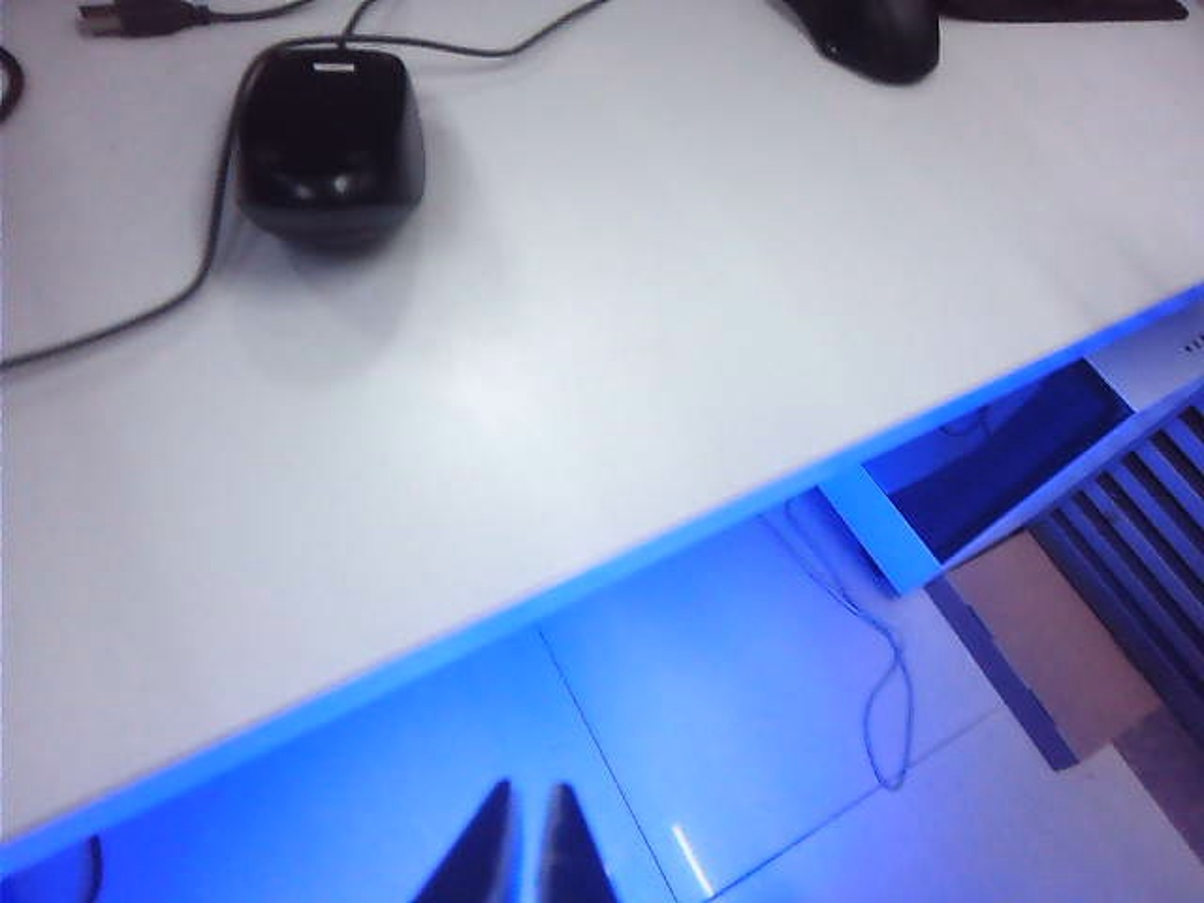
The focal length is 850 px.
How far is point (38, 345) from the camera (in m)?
0.25
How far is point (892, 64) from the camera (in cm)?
41.4
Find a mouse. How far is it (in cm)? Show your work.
Pixel: (328, 140)
Opposite edges: (236, 146), (424, 146)
Apparent size = 424 - 236 = 188 px
Actual size ≈ 6.1 cm
Depth = focal length * actual size / apparent size = 850 * 6.1 / 188 = 27.6 cm
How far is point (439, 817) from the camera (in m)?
0.88
